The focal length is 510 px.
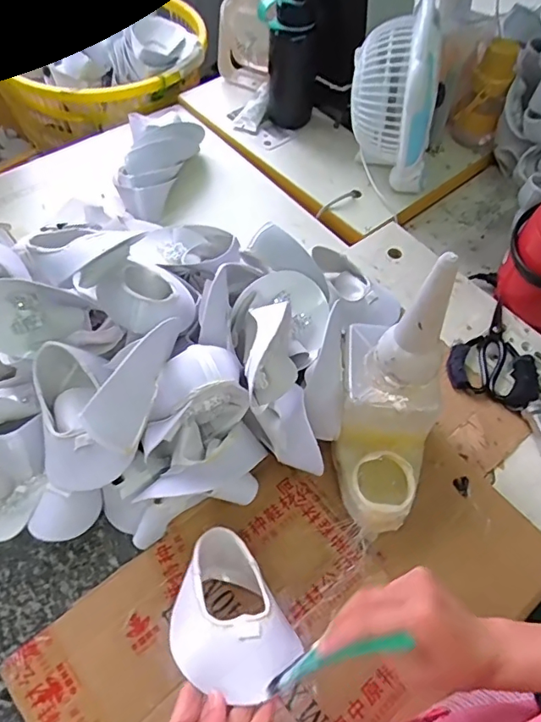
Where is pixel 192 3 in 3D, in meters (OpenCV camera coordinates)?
(-0.175, -0.809, 1.187)

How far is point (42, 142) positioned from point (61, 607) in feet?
3.72

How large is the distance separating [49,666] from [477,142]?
42.52 inches

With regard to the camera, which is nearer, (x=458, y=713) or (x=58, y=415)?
(x=458, y=713)

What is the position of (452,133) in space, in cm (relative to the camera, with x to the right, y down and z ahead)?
(36.6, -45.6, 102.2)

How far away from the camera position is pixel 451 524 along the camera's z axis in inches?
23.43

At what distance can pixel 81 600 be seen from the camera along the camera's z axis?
52.5cm

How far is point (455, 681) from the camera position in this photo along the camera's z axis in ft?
1.17

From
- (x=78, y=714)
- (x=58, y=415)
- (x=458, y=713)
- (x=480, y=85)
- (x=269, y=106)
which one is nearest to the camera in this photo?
(x=458, y=713)

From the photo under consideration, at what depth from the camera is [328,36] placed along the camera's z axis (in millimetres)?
943

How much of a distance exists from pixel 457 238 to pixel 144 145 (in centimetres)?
57.0

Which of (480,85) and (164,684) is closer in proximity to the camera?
(164,684)

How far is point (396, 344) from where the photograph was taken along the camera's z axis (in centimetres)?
52.9

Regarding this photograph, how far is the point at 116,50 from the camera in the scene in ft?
3.55

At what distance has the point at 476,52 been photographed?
96.8 cm

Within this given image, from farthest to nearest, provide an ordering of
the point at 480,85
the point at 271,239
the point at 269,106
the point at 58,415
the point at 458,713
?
the point at 269,106 → the point at 480,85 → the point at 271,239 → the point at 58,415 → the point at 458,713

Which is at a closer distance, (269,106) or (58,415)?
(58,415)

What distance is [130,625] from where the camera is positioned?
51.8 centimetres

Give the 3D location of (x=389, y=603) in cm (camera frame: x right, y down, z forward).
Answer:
(8.8, 17.9, 37.0)

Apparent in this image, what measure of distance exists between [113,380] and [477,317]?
0.55 m

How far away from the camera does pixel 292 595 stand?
1.760 feet

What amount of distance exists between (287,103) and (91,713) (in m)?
0.98

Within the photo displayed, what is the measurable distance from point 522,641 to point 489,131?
916 millimetres
